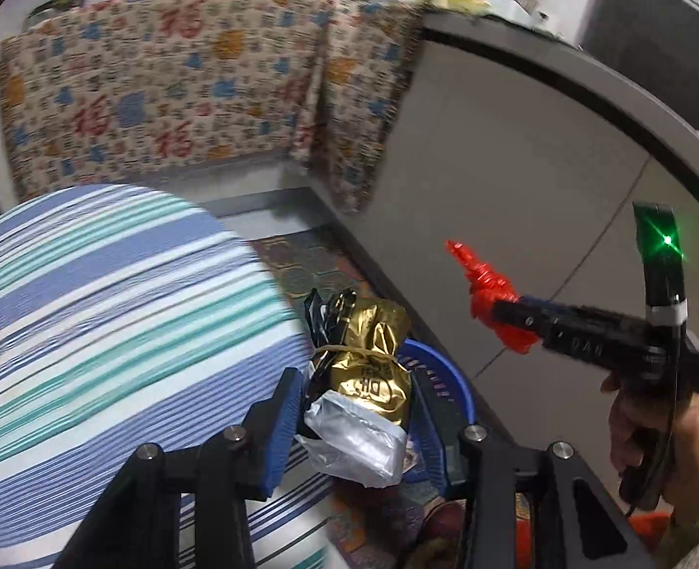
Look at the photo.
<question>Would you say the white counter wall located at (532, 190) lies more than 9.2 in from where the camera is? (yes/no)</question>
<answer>Yes.</answer>
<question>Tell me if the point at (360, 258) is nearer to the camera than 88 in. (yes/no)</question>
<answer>Yes.</answer>
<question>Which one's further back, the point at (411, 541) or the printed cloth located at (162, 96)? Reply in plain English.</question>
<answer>Between the point at (411, 541) and the printed cloth located at (162, 96), the one lying at greater depth is the printed cloth located at (162, 96).</answer>
